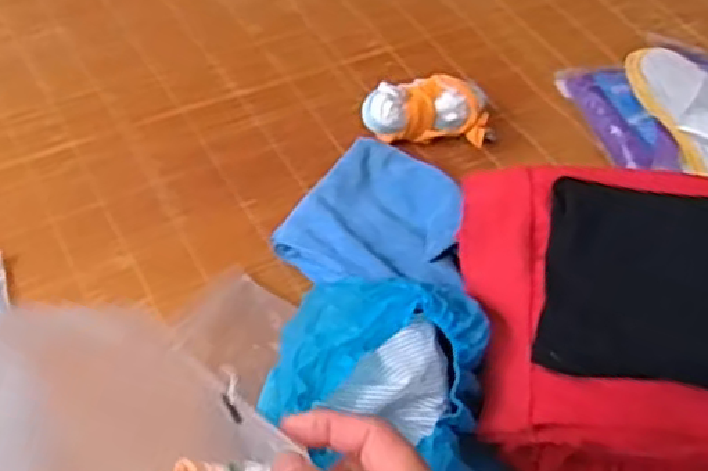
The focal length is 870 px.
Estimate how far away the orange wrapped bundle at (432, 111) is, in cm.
87.5
